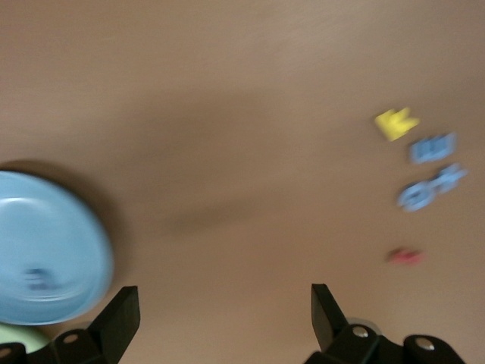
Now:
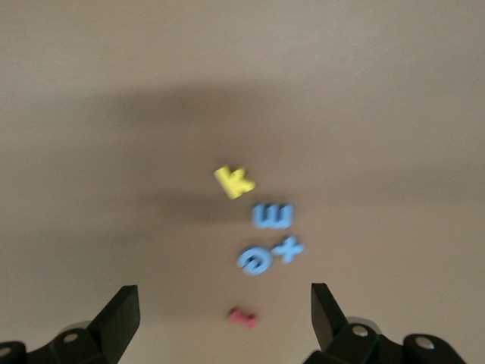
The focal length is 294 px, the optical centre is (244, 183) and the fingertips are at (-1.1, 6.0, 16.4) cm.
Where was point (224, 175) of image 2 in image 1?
[384, 120]
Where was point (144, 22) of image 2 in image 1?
out of view
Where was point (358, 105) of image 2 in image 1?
out of view
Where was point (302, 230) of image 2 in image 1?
[461, 156]
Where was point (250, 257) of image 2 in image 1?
[410, 195]
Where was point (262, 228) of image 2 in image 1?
[420, 163]
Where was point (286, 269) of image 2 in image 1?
[447, 198]
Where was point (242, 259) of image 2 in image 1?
[401, 198]
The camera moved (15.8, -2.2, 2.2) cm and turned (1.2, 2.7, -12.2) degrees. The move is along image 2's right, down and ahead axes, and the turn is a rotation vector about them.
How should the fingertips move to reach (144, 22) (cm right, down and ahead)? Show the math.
Match in image 1: out of view, so can't triangulate
Estimated depth ≈ 23.9 cm
Right of the camera = (x - centre x) · depth / focal length = (144 - 244) · 23.9 / 294 = -8.1 cm
Down from the camera = (y - centre y) · depth / focal length = (22 - 183) · 23.9 / 294 = -13.1 cm
Offset = (right, down, depth) - fingertips = (-8.1, -13.1, 23.9) - (-1.1, 6.0, 16.4) = (-7.0, -19.1, 7.5) cm
Would the fingertips close on that exact spot? no
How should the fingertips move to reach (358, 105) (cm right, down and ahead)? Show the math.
Match in image 1: out of view, so can't triangulate
Estimated depth ≈ 25.5 cm
Right of the camera = (x - centre x) · depth / focal length = (358 - 244) · 25.5 / 294 = 9.9 cm
Down from the camera = (y - centre y) · depth / focal length = (105 - 183) · 25.5 / 294 = -6.8 cm
Offset = (right, down, depth) - fingertips = (9.9, -6.8, 25.5) - (-1.1, 6.0, 16.4) = (11.0, -12.8, 9.1) cm
Would the fingertips close on that exact spot? no
